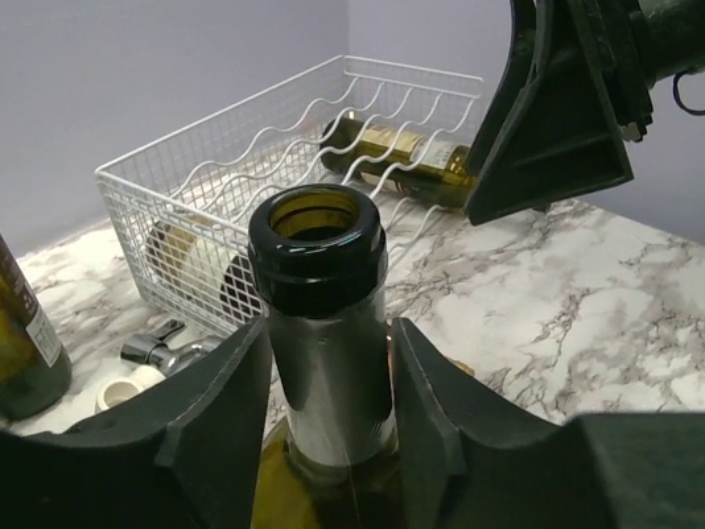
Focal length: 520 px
### Is it the spot at pixel (139, 290) or the spot at pixel (254, 206) that's farther from the camera?
the spot at pixel (254, 206)

### what is the distance from camera to the spot at pixel (543, 66) minus the distance to the spot at pixel (283, 524)
[mm]
81 millimeters

### What's the distance from my viewpoint to the spot at pixel (428, 433) in mm?
78 millimeters

### I want to know how far the spot at pixel (408, 399) is from the camera. [mm]
103 millimeters

### Tell me the distance from the camera to the spot at pixel (267, 46). [mm]
748 millimeters

